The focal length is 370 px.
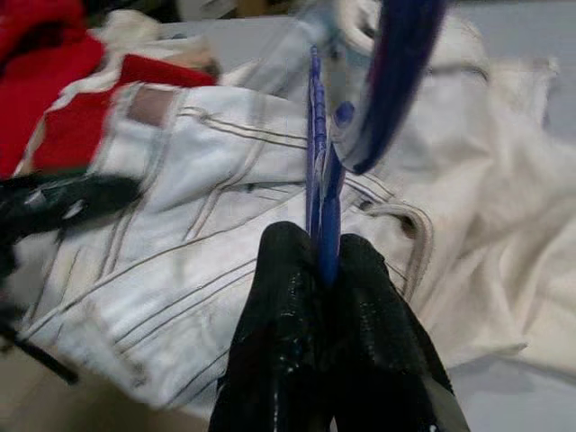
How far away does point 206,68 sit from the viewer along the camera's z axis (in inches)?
16.42

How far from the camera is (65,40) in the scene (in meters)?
0.459

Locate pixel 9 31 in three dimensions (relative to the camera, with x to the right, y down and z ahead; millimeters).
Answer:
(-324, -210, 421)

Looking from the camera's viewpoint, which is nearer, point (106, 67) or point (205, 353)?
point (205, 353)

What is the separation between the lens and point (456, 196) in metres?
0.194

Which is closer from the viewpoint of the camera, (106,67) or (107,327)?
(107,327)

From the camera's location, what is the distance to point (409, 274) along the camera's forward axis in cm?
17.5

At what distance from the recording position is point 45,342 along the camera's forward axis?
0.538 ft

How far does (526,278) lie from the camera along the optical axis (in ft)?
0.683

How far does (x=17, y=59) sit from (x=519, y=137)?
0.538m

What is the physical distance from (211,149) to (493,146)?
0.571 feet

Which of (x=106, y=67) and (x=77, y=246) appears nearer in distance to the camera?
(x=77, y=246)

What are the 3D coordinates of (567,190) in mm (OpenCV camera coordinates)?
(180, -14, 234)

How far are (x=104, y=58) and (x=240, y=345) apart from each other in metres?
0.522

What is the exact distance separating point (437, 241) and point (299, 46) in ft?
0.504

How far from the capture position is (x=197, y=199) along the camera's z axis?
0.218 metres

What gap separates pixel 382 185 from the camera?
0.670ft
